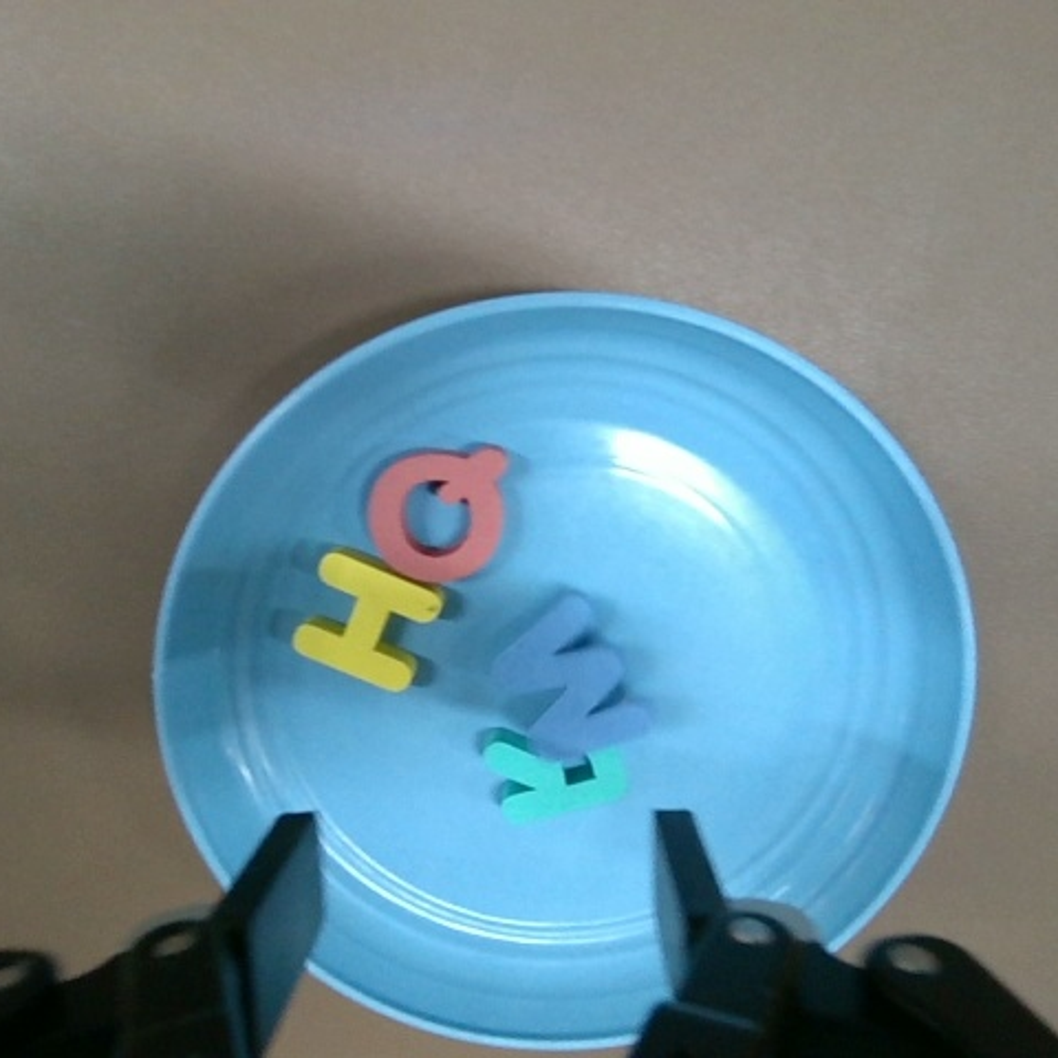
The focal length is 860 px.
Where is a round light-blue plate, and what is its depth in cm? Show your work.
Position in the image: (825, 508)
Opposite edges: (191, 832), (931, 494)
Apparent size = √((931 − 191)² + (832 − 494)²) = 814 px
Actual size ≈ 19.4 cm
Depth = focal length × actual size / apparent size = 860 × 19.4 / 814 = 20.5 cm
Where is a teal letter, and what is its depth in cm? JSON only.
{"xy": [558, 776], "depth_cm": 22.4}
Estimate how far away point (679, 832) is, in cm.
14.4
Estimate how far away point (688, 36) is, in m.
0.192
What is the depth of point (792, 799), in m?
0.231
